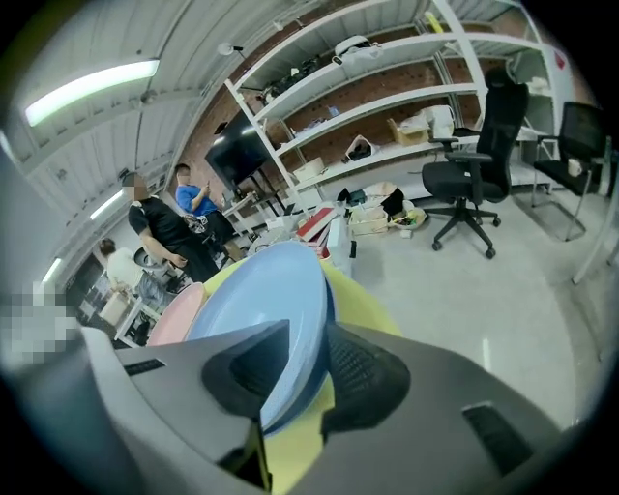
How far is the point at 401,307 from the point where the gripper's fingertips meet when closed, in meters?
0.904

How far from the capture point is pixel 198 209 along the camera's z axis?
1.564 metres

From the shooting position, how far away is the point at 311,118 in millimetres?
1447

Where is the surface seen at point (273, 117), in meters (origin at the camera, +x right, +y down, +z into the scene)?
(-0.380, -1.527, 1.312)

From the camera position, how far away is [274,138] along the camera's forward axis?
1.736 metres

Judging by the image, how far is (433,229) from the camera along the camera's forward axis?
949 millimetres

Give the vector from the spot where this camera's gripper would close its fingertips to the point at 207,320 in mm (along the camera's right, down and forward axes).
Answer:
(-142, 53, 76)

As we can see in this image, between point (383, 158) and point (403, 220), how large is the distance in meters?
0.575

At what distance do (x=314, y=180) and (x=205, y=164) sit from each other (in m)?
2.634

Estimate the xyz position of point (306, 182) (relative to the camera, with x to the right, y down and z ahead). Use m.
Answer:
(-0.002, -0.724, 1.468)

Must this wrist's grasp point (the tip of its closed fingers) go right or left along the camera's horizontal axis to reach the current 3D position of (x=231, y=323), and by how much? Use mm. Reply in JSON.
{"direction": "left", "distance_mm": 98}

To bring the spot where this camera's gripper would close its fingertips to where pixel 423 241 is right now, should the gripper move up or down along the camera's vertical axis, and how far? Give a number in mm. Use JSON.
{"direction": "up", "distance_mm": 122}

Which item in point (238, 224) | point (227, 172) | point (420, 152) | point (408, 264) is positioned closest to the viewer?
point (408, 264)

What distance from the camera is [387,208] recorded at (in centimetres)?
121.6

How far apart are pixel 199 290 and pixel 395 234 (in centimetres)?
134.3

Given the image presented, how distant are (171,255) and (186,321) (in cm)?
102.8

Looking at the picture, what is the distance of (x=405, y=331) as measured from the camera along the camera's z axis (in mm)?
644

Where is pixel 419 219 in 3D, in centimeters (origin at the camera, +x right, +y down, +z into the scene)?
(93.7, -25.1, 102.1)

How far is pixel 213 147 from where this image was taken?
5.368ft

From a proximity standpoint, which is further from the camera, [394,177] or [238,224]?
[238,224]

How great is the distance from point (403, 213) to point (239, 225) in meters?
3.366

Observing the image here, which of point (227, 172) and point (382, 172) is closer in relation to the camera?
point (382, 172)

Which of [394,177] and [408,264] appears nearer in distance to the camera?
[408,264]

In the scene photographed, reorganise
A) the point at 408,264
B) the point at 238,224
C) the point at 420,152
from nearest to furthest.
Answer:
the point at 408,264 < the point at 420,152 < the point at 238,224

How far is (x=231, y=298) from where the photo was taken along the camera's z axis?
203 millimetres

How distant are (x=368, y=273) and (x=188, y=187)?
2.284 metres

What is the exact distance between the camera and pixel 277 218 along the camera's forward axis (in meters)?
1.544
